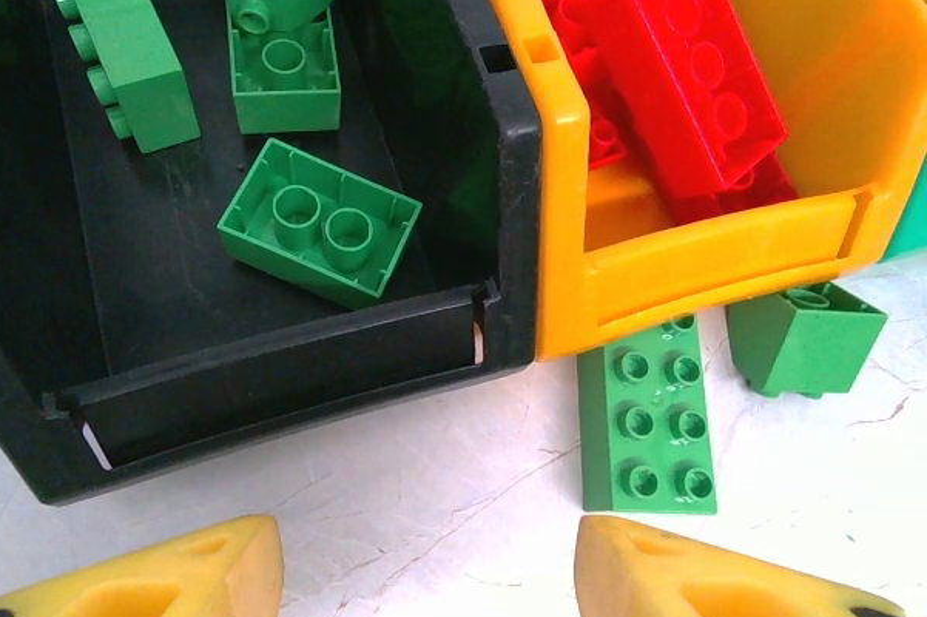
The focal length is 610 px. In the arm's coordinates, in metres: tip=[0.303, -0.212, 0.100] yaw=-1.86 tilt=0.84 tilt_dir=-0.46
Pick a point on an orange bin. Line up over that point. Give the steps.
Orange bin: at (680, 258)
Where the gripper would land: (373, 553)
Gap right in the image ≈ 0.074 m
Gap up in the image ≈ 0.072 m
Image right, in the arm's axes = (cos(yaw), sin(yaw)) = (cos(-1.86), sin(-1.86)) = (-0.285, -0.958)
Image up, in the arm's axes = (-sin(yaw), cos(yaw)) = (0.958, -0.285)
Move = gap right * image right + gap up * image up = 0.074 * (-0.285, -0.958) + 0.072 * (0.958, -0.285) = (0.048, -0.091) m
Goal = tip + move = (0.303, -0.212) + (0.048, -0.091) = (0.351, -0.303) m
Distance to move = sqrt(0.048^2 + (-0.091)^2) = 0.103 m
Lined up before moving (within 0.02 m)? 0.103 >= 0.02, so no
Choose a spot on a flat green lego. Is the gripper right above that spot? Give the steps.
Flat green lego: at (648, 432)
Where the gripper would land: (373, 553)
Gap right in the image ≈ 0.072 m
Gap up in the image ≈ 0.031 m
Image right, in the arm's axes = (cos(yaw), sin(yaw)) = (cos(-1.86), sin(-1.86)) = (-0.285, -0.958)
Image up, in the arm's axes = (-sin(yaw), cos(yaw)) = (0.958, -0.285)
Move = gap right * image right + gap up * image up = 0.072 * (-0.285, -0.958) + 0.031 * (0.958, -0.285) = (0.009, -0.078) m
Goal = tip + move = (0.303, -0.212) + (0.009, -0.078) = (0.312, -0.290) m
Distance to move = sqrt(0.009^2 + (-0.078)^2) = 0.079 m
Lined up (within 0.02 m)? 0.079 >= 0.02, so no
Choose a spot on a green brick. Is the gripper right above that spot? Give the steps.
Green brick: at (804, 340)
Where the gripper would land: (373, 553)
Gap right in the image ≈ 0.125 m
Gap up in the image ≈ 0.059 m
Image right, in the arm's axes = (cos(yaw), sin(yaw)) = (cos(-1.86), sin(-1.86)) = (-0.285, -0.958)
Image up, in the arm's axes = (-sin(yaw), cos(yaw)) = (0.958, -0.285)
Move = gap right * image right + gap up * image up = 0.125 * (-0.285, -0.958) + 0.059 * (0.958, -0.285) = (0.021, -0.137) m
Goal = tip + move = (0.303, -0.212) + (0.021, -0.137) = (0.324, -0.349) m
Distance to move = sqrt(0.021^2 + (-0.137)^2) = 0.139 m
Lined up (within 0.02 m)? 0.139 >= 0.02, so no
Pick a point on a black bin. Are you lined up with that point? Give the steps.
Black bin: at (250, 397)
Where the gripper would land: (373, 553)
Gap right in the image ≈ -0.033 m
Gap up in the image ≈ 0.033 m
Image right, in the arm's axes = (cos(yaw), sin(yaw)) = (cos(-1.86), sin(-1.86)) = (-0.285, -0.958)
Image up, in the arm's axes = (-sin(yaw), cos(yaw)) = (0.958, -0.285)
Move = gap right * image right + gap up * image up = -0.033 * (-0.285, -0.958) + 0.033 * (0.958, -0.285) = (0.041, 0.022) m
Goal = tip + move = (0.303, -0.212) + (0.041, 0.022) = (0.344, -0.190) m
Distance to move = sqrt(0.041^2 + 0.022^2) = 0.047 m
Lined up (within 0.02 m)? 0.047 >= 0.02, so no
